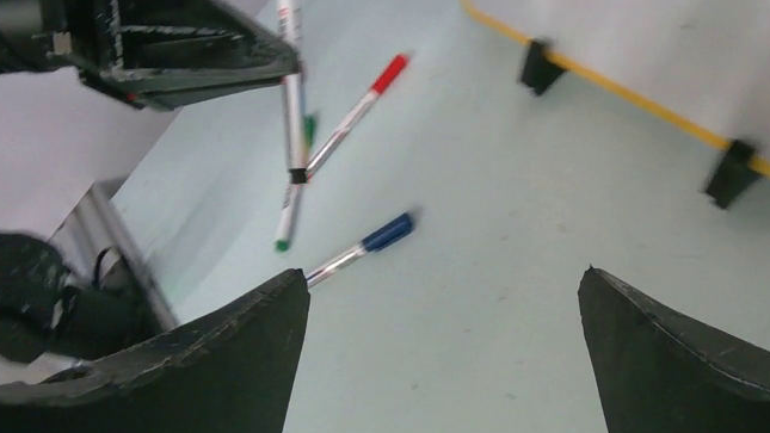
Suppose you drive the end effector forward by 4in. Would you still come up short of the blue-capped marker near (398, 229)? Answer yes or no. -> yes
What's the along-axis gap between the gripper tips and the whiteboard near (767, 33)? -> Around 5.0in to go.
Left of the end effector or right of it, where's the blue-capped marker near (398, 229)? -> Left, no doubt.
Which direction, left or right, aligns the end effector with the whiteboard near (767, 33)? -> Right for the whiteboard near (767, 33).
